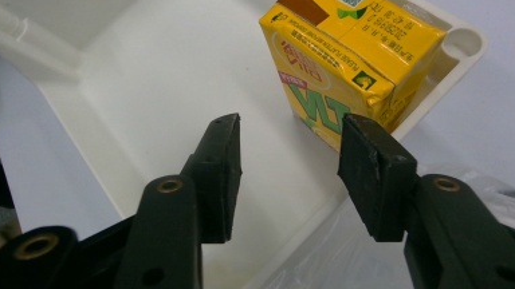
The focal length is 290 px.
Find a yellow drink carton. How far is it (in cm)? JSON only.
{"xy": [353, 47], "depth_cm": 11.2}
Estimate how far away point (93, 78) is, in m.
0.281
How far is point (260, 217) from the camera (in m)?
0.205
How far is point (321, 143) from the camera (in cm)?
21.1
